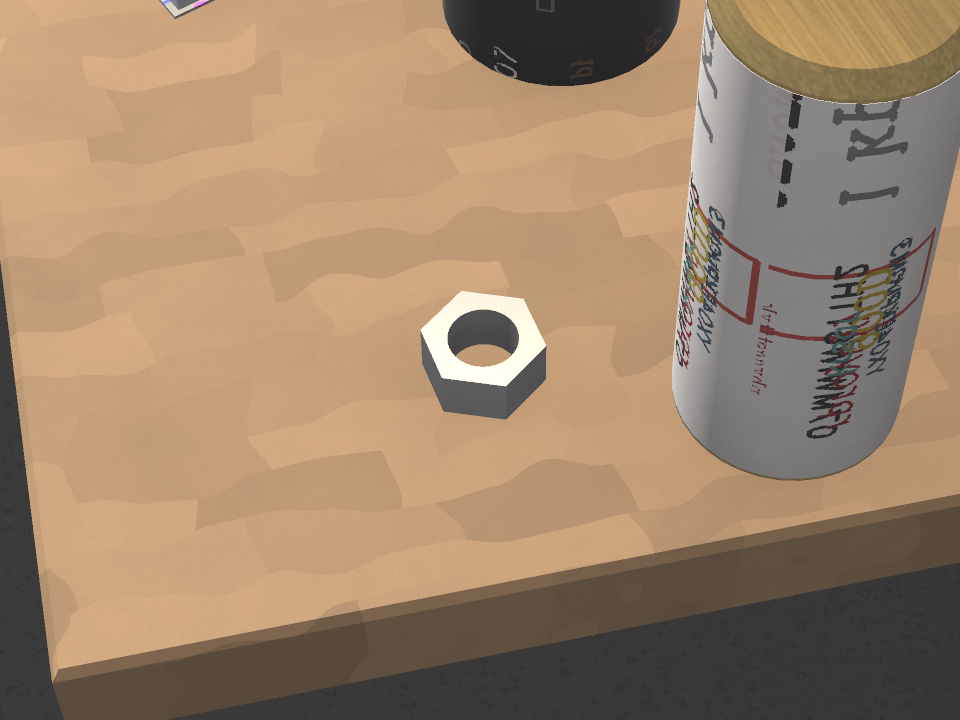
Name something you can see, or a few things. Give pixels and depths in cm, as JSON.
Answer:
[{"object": "nut", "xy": [479, 328], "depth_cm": 55.0}]

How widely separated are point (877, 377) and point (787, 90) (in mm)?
96

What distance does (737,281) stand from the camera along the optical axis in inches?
18.83

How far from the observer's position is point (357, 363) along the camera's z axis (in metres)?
0.552

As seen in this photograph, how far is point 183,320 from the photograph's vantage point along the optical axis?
56.1 centimetres

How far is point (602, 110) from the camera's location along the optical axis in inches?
23.60

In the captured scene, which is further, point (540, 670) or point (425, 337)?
point (540, 670)

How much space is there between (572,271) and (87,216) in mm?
122

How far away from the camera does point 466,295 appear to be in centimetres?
54.7

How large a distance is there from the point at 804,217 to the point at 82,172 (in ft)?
0.702

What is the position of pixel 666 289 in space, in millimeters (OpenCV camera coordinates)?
(45, -17, 564)

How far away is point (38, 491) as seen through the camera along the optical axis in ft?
1.745

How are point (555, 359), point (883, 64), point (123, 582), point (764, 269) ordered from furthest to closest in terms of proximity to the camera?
point (555, 359) → point (123, 582) → point (764, 269) → point (883, 64)

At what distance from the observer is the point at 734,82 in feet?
1.435

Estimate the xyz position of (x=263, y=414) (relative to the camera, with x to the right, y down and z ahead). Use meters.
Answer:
(-0.051, 0.013, 0.544)

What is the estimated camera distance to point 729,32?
17.07 inches

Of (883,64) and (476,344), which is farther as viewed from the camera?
(476,344)

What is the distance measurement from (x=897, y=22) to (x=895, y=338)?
0.284 ft
